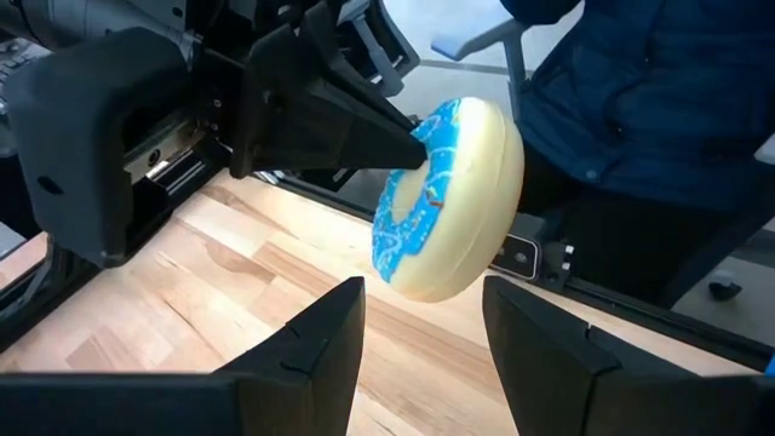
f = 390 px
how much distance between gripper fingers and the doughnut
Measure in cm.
About 3.1 cm.

